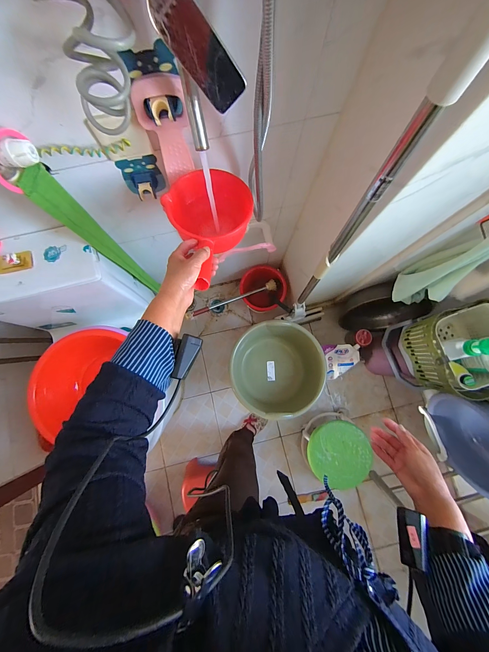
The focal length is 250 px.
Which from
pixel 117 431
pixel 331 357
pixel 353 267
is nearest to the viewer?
pixel 117 431

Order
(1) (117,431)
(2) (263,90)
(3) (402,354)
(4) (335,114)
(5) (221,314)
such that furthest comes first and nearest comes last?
1. (5) (221,314)
2. (3) (402,354)
3. (4) (335,114)
4. (2) (263,90)
5. (1) (117,431)

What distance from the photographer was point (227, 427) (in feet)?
4.118

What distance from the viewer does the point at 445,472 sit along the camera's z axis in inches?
47.44

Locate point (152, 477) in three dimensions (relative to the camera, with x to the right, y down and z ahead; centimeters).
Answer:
(-43.7, 71.9, 119.3)

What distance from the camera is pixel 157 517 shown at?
1.160 metres

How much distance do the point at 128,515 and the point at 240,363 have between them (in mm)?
770

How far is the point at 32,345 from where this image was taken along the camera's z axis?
1.168 metres

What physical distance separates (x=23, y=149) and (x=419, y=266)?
1.052 meters

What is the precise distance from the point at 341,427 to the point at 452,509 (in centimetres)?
70.9

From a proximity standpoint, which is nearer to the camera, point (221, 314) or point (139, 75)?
point (139, 75)

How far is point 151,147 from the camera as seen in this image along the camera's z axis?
485mm

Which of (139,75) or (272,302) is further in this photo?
(272,302)

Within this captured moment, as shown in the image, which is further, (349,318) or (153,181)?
(349,318)

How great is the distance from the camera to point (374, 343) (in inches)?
46.87

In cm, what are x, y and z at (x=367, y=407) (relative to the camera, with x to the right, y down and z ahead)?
(62.0, 40.9, 126.5)

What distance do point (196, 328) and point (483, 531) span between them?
1.534 m

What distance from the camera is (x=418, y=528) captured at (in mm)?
369

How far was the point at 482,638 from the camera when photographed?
285 mm

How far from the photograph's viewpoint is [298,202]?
82.3cm

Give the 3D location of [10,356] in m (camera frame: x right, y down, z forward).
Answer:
(-1.001, 0.129, 1.073)

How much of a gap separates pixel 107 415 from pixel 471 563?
0.507 meters

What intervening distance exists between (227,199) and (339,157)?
268 millimetres
